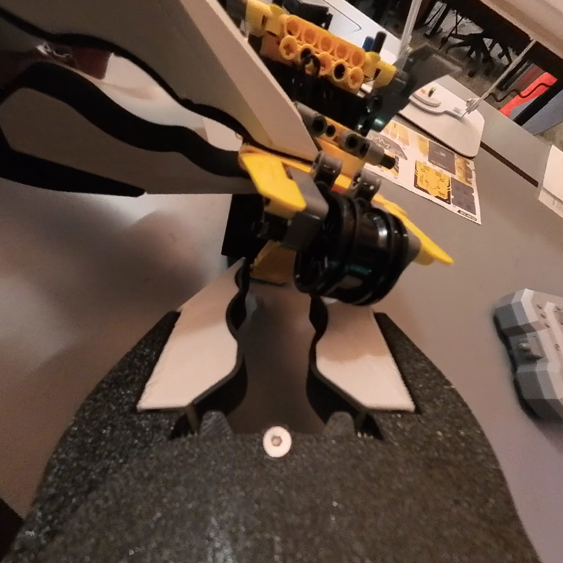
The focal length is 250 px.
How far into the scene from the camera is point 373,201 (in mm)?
96

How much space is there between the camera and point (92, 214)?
0.172 metres

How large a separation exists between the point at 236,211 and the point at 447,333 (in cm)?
20.1

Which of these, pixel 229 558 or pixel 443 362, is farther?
pixel 443 362

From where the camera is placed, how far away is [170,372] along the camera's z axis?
71 millimetres

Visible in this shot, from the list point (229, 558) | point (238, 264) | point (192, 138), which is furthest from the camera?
point (238, 264)

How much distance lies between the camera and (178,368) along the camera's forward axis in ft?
0.235

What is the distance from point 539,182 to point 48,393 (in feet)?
2.027

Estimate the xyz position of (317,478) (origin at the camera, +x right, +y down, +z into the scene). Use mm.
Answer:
(7, 37, 46)

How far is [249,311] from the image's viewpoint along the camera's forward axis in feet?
0.565

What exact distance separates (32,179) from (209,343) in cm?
9.0

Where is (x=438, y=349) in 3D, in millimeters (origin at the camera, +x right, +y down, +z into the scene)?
(129, 56, 201)

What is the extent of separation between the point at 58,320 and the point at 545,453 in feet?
1.149

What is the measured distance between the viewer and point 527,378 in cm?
19.3

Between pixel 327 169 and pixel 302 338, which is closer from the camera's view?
pixel 327 169

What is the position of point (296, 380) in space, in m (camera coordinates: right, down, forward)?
(0.010, 0.065, 0.160)

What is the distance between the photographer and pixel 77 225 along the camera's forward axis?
0.543 feet

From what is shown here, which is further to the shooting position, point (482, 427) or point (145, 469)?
point (482, 427)

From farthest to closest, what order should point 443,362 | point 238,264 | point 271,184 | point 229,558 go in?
point 443,362 > point 238,264 > point 271,184 > point 229,558

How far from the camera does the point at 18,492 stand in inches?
4.24

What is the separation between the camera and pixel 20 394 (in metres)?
0.122

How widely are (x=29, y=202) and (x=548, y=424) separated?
42.0 centimetres

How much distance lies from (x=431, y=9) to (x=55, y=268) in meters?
4.668
